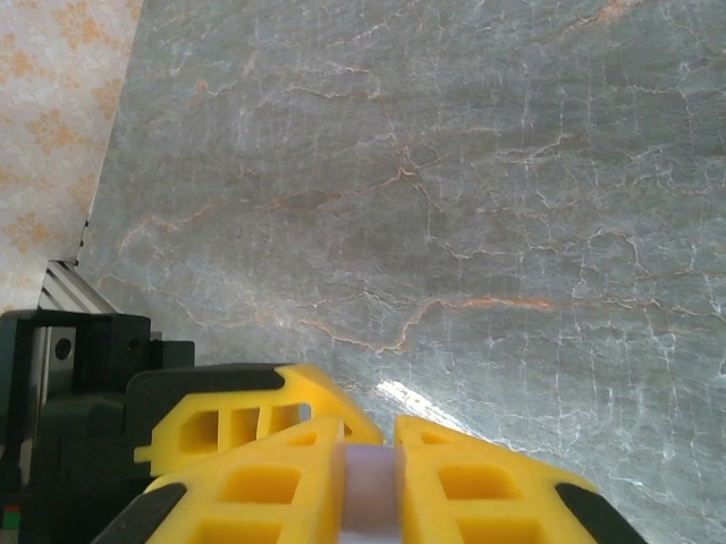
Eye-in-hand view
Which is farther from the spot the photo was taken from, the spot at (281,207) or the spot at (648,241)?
The spot at (281,207)
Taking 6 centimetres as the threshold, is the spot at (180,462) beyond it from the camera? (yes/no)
Yes
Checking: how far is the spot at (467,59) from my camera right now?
Approximately 29 centimetres
